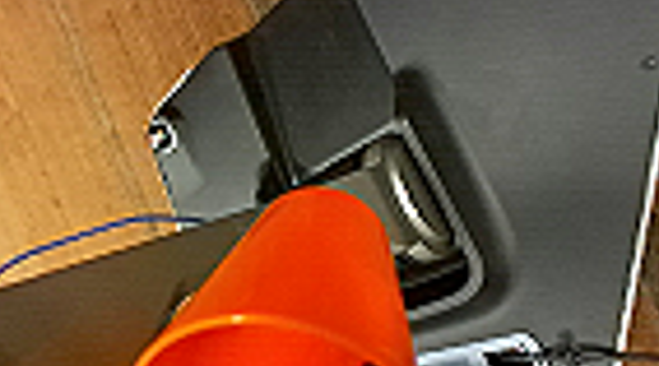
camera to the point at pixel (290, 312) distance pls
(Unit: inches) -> 3.7 inches.
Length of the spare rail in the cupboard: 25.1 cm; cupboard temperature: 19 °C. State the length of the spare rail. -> 25.1 cm
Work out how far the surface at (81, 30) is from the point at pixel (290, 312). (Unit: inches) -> 51.8 inches.
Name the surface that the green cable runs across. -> The cable is blue; it crosses a wood-grain surface.
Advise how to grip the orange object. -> Grip it gently around its outer sides, keeping clear of the dark panels beside it.
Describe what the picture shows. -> An orange, cup-like object sits in front of dark grey panels with a recessed opening, with a wood-grain surface and a thin blue cable to the left.
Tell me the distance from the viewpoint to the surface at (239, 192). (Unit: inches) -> 22.4 inches.
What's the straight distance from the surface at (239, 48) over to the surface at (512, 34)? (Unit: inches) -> 14.0 inches.
